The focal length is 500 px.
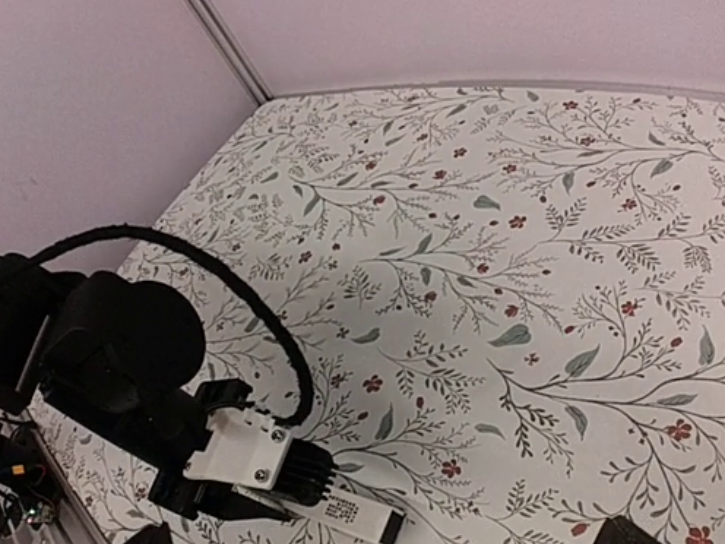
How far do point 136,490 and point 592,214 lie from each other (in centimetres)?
52.3

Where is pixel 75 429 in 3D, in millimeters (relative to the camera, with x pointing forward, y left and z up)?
(557, 378, -200)

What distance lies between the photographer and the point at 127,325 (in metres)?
0.221

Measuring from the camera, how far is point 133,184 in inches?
32.04

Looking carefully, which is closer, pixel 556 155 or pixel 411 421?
pixel 411 421

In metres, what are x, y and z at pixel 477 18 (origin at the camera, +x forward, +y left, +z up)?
(0.579, -0.145, 0.329)

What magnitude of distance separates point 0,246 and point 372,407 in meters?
0.656

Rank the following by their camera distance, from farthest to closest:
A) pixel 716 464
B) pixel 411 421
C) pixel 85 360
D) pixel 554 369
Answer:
pixel 411 421, pixel 554 369, pixel 716 464, pixel 85 360

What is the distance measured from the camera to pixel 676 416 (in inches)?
10.99

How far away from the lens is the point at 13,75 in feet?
2.018

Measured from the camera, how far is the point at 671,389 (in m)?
0.292

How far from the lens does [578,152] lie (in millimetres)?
475

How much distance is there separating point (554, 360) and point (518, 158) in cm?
24.6

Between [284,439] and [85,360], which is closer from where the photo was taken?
[85,360]

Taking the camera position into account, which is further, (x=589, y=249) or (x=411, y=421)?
(x=589, y=249)

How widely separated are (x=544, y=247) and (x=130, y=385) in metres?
0.345

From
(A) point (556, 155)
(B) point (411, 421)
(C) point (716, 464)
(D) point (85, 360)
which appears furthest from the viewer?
(A) point (556, 155)

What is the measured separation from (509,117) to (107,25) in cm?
67.5

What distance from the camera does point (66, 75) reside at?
2.244 ft

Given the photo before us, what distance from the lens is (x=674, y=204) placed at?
1.257 feet

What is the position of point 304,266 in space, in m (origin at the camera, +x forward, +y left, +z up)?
(0.545, 0.063, 0.006)

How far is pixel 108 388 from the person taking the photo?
0.227 metres

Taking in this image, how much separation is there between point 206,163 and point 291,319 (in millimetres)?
541
